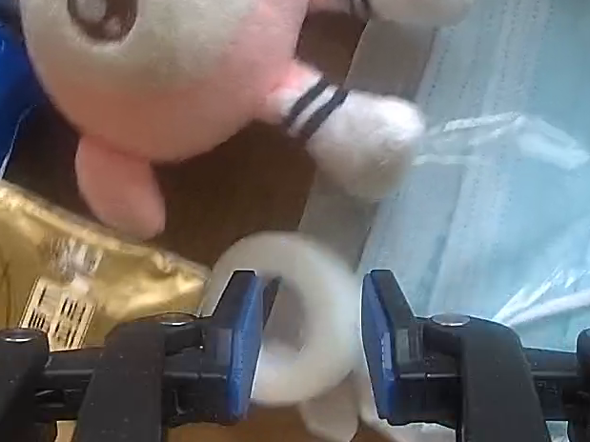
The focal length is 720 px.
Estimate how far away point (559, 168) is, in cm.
18.0
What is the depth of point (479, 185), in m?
0.181
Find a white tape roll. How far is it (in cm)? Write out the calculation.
Location: (309, 351)
Endpoints: (248, 237), (333, 387)
Size in pixels = √((333 − 248)² + (387 − 237)²) = 172 px
Real size ≈ 4.7 cm
Distance from the camera = focal length × real size ÷ size in pixels = 720 × 4.7 ÷ 172 = 19.7 cm
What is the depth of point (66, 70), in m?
0.170
